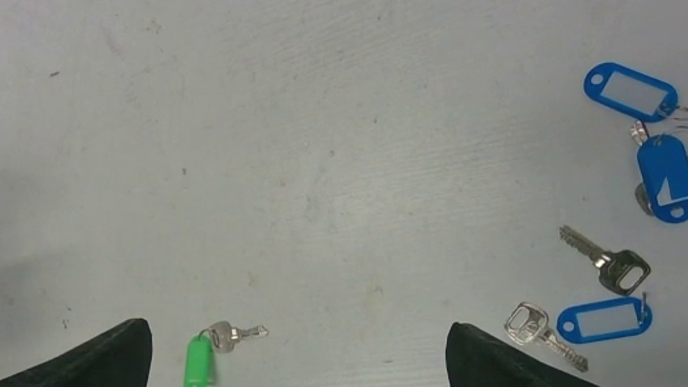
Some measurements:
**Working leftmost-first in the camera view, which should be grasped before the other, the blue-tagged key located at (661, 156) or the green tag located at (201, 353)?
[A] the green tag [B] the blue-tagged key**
[A] the green tag

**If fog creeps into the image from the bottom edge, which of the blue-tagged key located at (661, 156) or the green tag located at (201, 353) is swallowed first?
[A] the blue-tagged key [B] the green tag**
[B] the green tag

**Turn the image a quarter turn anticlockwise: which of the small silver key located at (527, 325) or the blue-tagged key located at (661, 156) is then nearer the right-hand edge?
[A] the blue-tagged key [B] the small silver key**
[B] the small silver key

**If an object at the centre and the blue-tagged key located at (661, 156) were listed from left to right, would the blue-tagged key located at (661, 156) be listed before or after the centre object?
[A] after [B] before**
[A] after

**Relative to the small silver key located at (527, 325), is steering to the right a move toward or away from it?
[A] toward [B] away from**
[A] toward

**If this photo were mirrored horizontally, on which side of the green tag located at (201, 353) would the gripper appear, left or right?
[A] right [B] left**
[B] left

